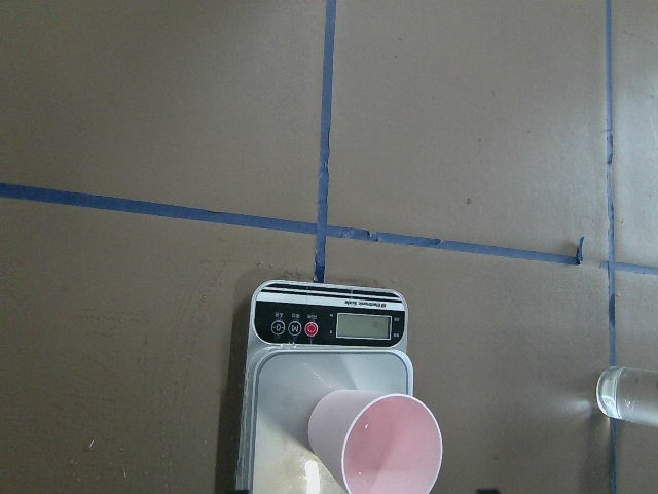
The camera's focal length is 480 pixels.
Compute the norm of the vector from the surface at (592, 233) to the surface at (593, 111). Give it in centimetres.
15.7 centimeters
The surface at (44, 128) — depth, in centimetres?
35.1 centimeters
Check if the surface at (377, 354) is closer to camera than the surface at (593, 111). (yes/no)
Yes
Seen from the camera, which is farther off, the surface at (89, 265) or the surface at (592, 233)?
The surface at (592, 233)
